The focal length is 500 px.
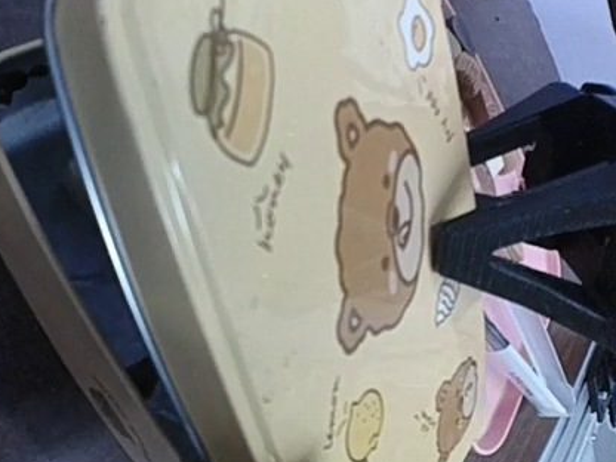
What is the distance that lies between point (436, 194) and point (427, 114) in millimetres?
22

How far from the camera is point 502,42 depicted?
460 millimetres

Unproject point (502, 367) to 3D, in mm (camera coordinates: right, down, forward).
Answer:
(133, 92, 313)

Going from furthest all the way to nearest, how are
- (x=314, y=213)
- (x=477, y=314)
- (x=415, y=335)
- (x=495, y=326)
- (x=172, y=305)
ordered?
(x=495, y=326)
(x=477, y=314)
(x=415, y=335)
(x=314, y=213)
(x=172, y=305)

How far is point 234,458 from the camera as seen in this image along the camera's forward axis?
0.262 feet

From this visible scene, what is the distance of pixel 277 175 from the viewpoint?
0.263ft

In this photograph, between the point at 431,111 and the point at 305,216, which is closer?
the point at 305,216

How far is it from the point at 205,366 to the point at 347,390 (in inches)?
1.61

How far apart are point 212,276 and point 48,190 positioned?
0.097 meters

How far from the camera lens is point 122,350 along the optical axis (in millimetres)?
141

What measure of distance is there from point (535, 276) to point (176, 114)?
11.7 centimetres

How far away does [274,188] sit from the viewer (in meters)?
0.080

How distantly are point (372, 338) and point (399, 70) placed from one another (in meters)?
0.063

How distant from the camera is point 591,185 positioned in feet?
0.399

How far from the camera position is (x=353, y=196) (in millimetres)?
100

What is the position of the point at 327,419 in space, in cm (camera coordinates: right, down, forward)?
(0.4, 3.8, 9.7)

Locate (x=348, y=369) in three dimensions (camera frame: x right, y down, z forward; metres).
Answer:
(0.009, 0.029, 0.101)

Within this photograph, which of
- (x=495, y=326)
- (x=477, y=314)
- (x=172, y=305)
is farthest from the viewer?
(x=495, y=326)

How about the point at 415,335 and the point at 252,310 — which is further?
the point at 415,335

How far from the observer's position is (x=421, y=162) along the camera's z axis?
0.411 ft

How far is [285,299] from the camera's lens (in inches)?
3.27

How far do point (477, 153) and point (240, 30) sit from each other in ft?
0.388
